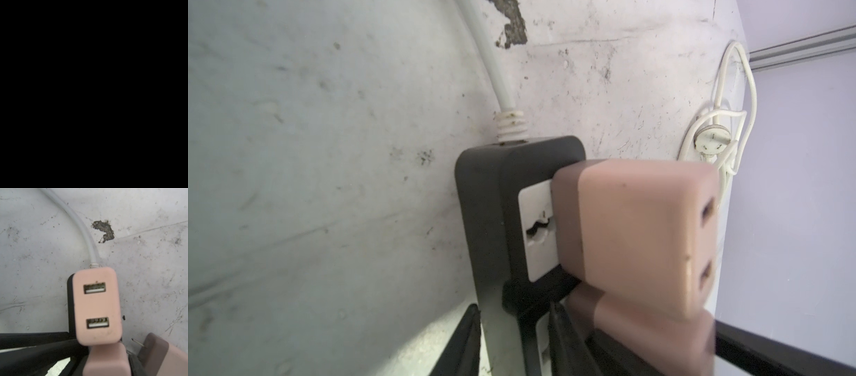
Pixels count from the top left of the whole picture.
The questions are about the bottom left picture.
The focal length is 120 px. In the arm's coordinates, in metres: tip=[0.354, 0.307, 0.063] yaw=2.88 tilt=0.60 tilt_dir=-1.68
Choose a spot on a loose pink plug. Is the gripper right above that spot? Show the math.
Loose pink plug: at (171, 371)
Spot straight below the gripper: (106, 361)
Gap right in the picture ≈ 0.054 m
Gap up in the picture ≈ -0.013 m
Picture right, in the arm's axes = (cos(yaw), sin(yaw)) = (cos(2.88), sin(2.88)) = (-0.966, 0.259)
Picture up, in the arm's axes = (-sin(yaw), cos(yaw)) = (-0.259, -0.966)
Move = gap right * picture right + gap up * picture up = 0.054 * (-0.966, 0.259) + (-0.013) * (-0.259, -0.966) = (-0.049, 0.027) m
Goal = tip + move = (0.354, 0.307) + (-0.049, 0.027) = (0.305, 0.334) m
Distance to move = sqrt((-0.049)^2 + 0.027^2) = 0.056 m
Lined up (within 0.02 m)? 0.056 >= 0.02, so no
